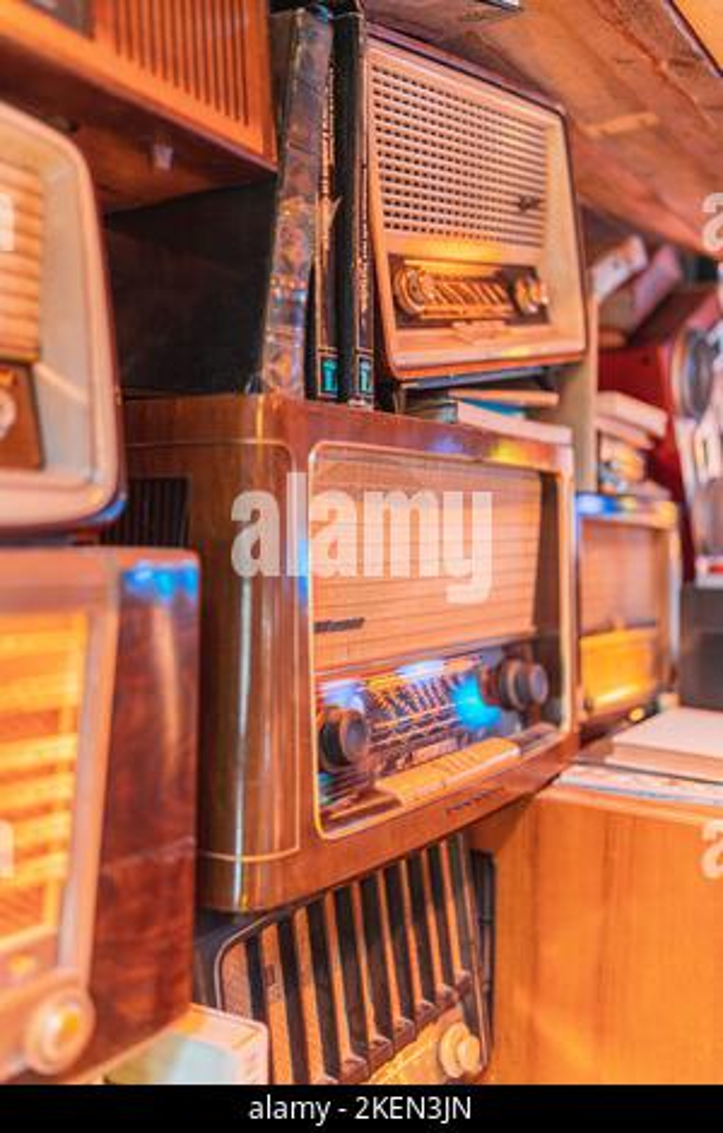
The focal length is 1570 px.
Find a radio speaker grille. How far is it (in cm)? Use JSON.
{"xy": [365, 967], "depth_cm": 136.2}
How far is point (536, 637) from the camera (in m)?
1.544
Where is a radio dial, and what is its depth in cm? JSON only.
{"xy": [343, 738], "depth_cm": 119.6}
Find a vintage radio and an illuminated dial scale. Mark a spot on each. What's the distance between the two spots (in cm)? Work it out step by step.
Vintage radio: pixel (360, 632), depth ≈ 128.2 cm
Illuminated dial scale: pixel (420, 724), depth ≈ 133.3 cm
Offset across the image ≈ 9.5 cm
Depth offset = 133.3 − 128.2 = 5.1 cm
Distance = √(offset across the image² + depth offset²) = √(9.5² + 5.1²) = 10.8 cm
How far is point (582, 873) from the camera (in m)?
1.482
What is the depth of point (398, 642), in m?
1.328
